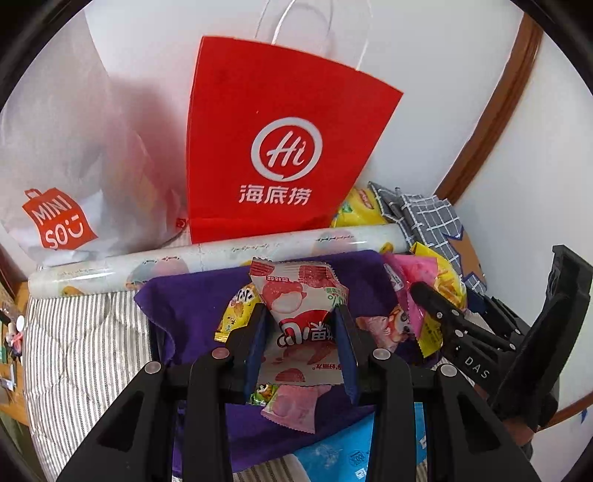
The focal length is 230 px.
The depth of the point at (285, 325) is 4.1 in.
The range from the camera to the point at (223, 123) is 7.5 in.
The depth at the point at (279, 139) is 9.0 in.
